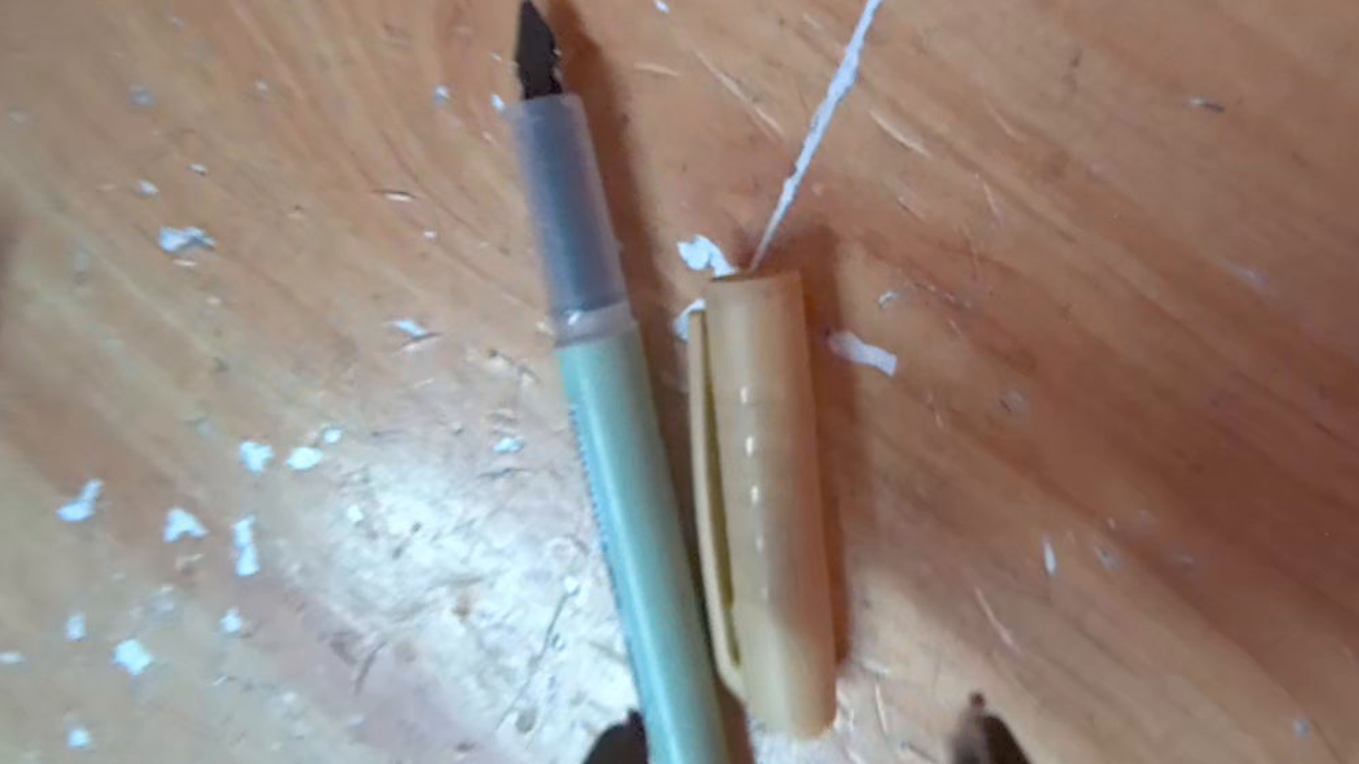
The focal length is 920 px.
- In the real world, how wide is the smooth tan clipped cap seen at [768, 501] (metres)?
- 0.018m
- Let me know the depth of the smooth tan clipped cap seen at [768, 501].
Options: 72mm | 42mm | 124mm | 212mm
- 124mm
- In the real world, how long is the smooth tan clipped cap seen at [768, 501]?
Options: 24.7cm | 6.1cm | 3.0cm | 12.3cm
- 6.1cm
